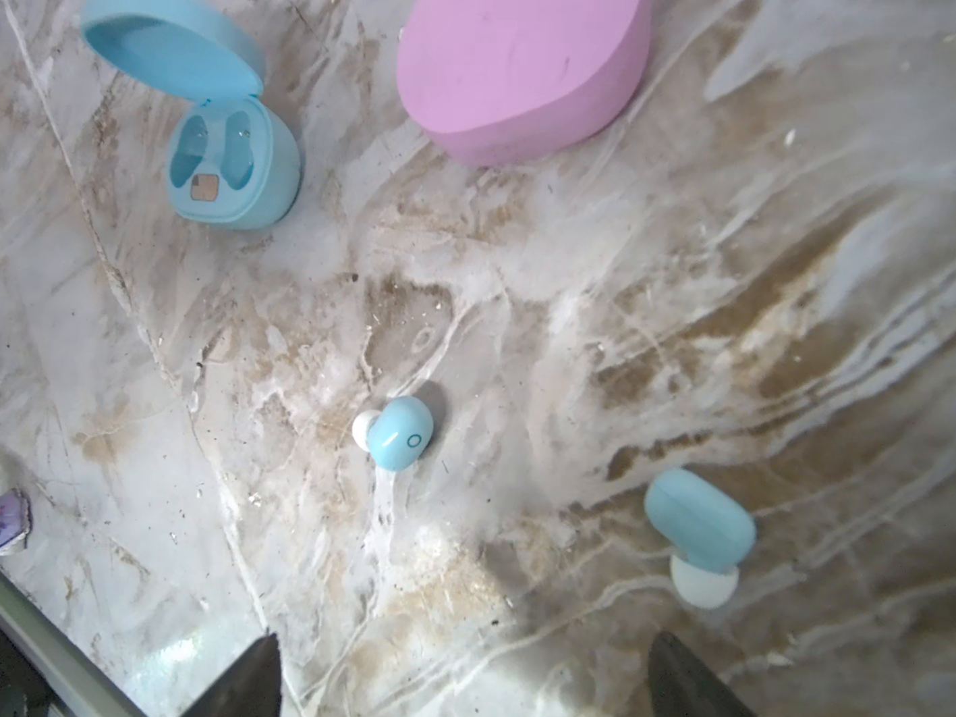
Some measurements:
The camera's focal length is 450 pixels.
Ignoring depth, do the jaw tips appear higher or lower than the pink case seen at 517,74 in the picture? lower
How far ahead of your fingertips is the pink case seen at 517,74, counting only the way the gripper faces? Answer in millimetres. about 56 millimetres
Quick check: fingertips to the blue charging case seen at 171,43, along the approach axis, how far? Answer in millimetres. about 109 millimetres
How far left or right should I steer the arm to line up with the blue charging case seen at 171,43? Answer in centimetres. 8.7 centimetres left
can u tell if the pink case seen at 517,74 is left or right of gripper right
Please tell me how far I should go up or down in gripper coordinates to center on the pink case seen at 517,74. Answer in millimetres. 102 millimetres up
